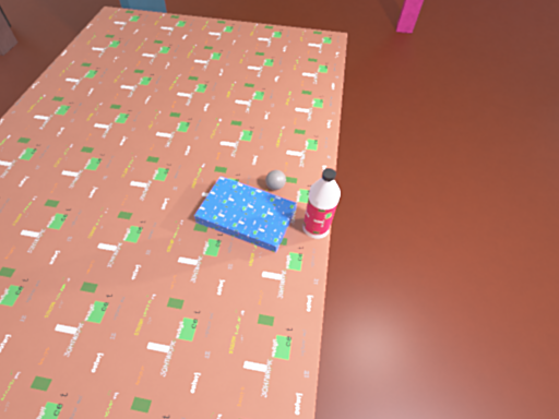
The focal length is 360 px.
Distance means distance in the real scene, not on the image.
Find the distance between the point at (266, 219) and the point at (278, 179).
5 inches
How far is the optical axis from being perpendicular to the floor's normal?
54 degrees
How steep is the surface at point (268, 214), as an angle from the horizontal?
0 degrees
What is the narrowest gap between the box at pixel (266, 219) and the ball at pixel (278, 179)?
1 inch
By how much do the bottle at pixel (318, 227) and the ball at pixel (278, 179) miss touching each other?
4 inches
